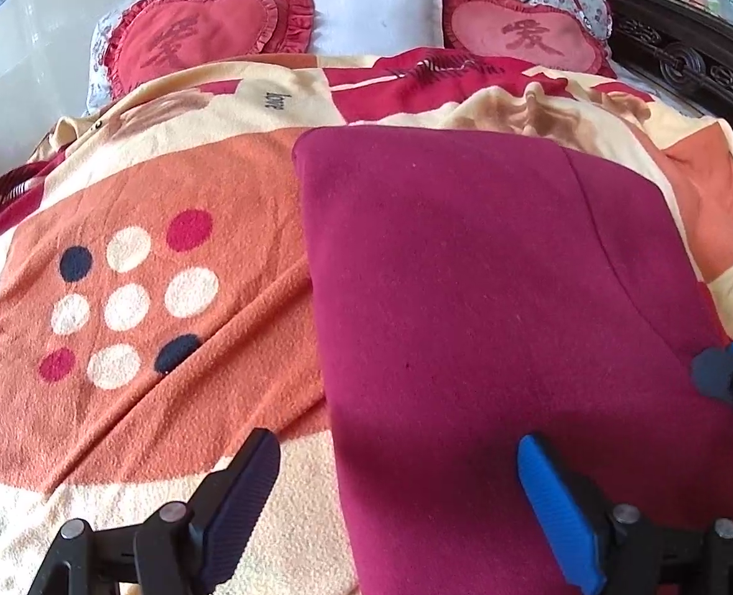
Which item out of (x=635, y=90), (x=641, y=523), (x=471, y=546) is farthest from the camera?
(x=635, y=90)

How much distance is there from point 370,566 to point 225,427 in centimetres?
10.3

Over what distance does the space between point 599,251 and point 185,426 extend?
0.703 feet

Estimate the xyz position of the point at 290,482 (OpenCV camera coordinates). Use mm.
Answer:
(-36, 83, 155)

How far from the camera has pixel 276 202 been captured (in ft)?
0.740

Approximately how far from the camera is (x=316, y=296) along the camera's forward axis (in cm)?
15.0

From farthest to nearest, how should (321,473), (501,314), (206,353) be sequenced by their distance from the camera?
1. (206,353)
2. (321,473)
3. (501,314)

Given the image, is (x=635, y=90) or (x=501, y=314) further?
(x=635, y=90)

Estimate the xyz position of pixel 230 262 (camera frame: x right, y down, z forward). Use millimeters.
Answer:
(-81, -22, 215)

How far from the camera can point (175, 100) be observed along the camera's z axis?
314 mm

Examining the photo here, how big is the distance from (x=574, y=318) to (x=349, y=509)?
0.350 feet

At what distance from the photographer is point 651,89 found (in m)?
0.650

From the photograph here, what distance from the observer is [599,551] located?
5.4 cm

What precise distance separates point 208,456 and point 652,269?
0.760 feet

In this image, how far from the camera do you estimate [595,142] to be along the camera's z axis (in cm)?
26.1

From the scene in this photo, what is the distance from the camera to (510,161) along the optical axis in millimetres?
161

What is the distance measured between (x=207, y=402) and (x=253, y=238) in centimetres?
9.8

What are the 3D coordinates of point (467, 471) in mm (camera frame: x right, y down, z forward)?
(31, 54, 106)

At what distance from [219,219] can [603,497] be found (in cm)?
23.6

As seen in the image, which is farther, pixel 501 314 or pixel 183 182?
pixel 183 182

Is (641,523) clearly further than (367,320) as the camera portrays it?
No

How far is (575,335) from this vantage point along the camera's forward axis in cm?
12.5

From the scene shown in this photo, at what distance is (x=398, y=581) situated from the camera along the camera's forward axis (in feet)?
0.313
